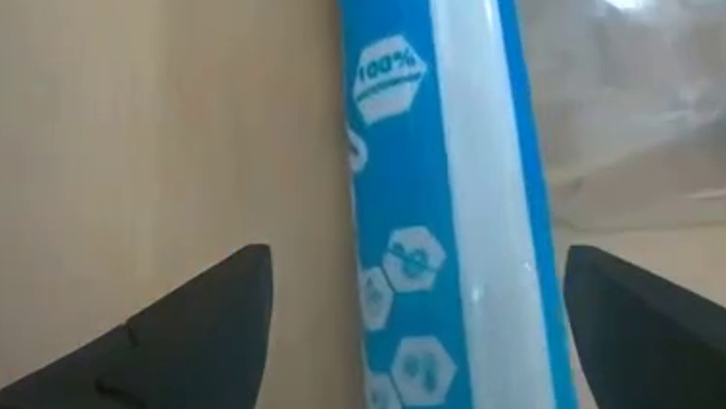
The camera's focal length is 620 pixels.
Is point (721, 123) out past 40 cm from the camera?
Nope
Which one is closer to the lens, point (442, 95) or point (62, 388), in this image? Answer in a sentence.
Looking at point (442, 95) and point (62, 388), what sits nearer the lens is point (62, 388).
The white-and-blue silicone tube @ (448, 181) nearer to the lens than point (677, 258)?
Yep
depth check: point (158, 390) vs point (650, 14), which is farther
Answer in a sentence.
Between point (158, 390) and point (650, 14), the object deeper in the scene is point (650, 14).
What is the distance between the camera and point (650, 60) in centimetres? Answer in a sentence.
The z-distance from the camera to point (650, 60) is 22.5 cm.
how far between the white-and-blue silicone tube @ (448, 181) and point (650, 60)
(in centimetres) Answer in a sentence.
The distance separating the white-and-blue silicone tube @ (448, 181) and point (650, 60) is roughly 13.7 cm.
